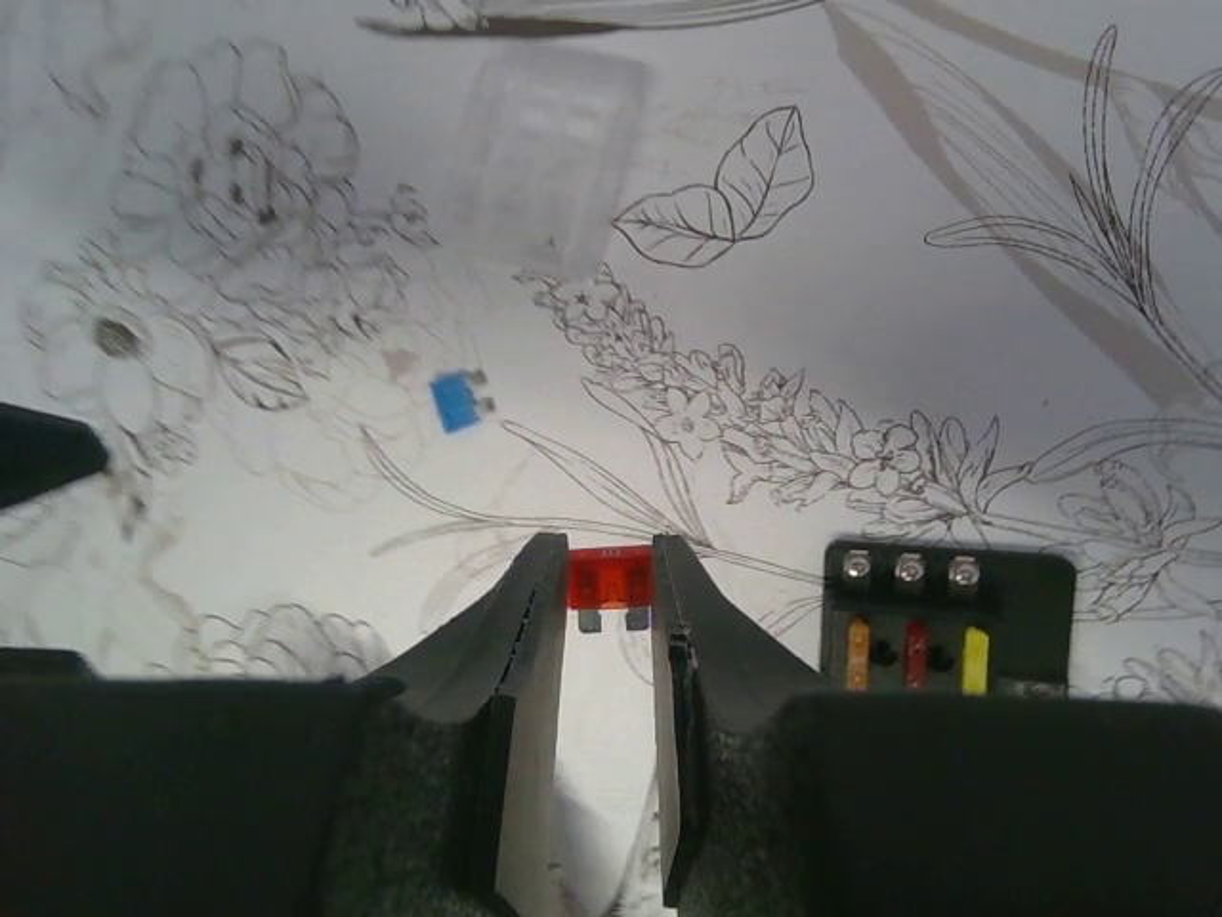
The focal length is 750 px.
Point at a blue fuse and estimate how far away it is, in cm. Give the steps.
Pixel: (461, 409)
Opposite edges: (454, 372), (471, 425)
Span in the image = √((471 - 454)² + (425 - 372)²) = 56 px
Real span ≈ 1.9 cm
Depth = focal length × real span / span in the image = 750 × 1.9 / 56 = 25.4 cm
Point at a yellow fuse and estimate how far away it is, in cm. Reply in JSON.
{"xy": [974, 639], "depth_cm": 20.0}
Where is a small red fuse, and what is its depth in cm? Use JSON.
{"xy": [919, 635], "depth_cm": 20.5}
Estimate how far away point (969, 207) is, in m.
0.217
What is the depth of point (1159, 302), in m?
0.206
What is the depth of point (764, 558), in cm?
24.0
